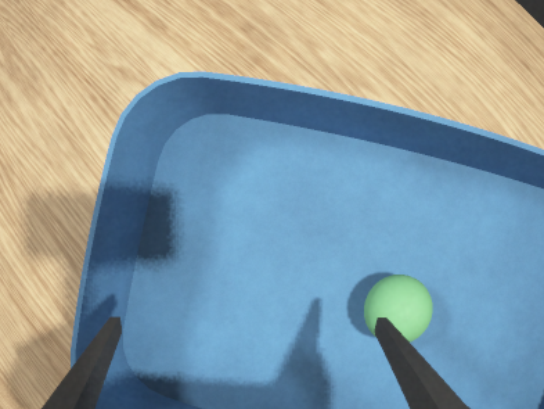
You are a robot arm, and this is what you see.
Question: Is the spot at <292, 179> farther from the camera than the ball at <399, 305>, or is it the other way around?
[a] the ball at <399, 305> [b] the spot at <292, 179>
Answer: b

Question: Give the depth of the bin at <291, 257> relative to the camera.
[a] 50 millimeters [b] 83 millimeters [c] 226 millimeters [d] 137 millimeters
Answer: c

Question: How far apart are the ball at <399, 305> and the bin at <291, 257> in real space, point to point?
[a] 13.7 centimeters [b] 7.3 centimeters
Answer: b

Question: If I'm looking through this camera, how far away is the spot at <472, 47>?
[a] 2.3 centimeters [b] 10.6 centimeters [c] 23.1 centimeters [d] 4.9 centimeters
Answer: c

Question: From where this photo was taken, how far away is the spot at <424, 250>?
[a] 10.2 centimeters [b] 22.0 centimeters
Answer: b

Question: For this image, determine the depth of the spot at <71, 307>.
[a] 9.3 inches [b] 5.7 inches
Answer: a

